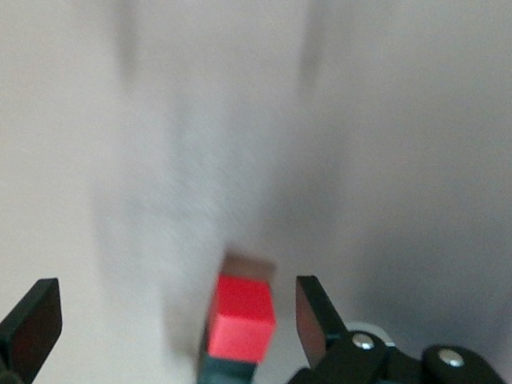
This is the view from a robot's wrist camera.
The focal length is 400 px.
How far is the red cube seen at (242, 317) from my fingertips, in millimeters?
83 millimeters from the fingertips.

